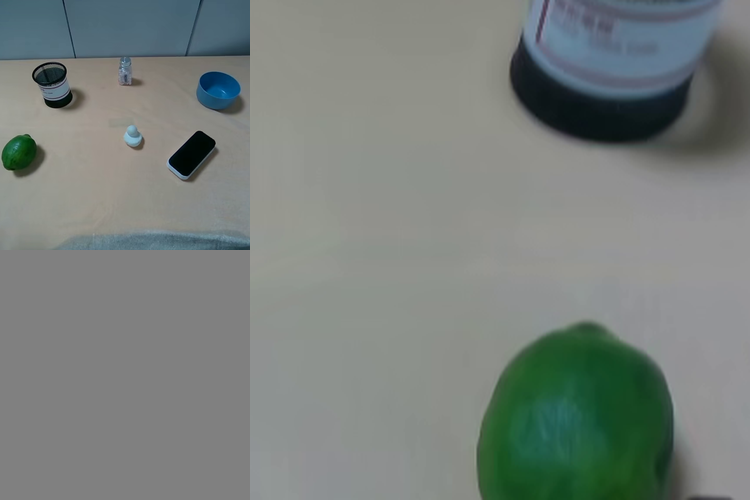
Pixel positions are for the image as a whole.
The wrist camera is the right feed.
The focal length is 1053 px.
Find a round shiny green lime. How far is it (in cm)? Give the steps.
Location: (576, 448)
Endpoints: (482, 423), (668, 466)
Apparent size = √((668 - 482)² + (466 - 423)²) = 191 px
Physical size ≈ 5.9 cm
Distance from the camera = focal length · physical size / apparent size = 1053 · 5.9 / 191 = 32.5 cm
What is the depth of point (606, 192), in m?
0.45
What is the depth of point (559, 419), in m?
0.32
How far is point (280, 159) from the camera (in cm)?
45.7
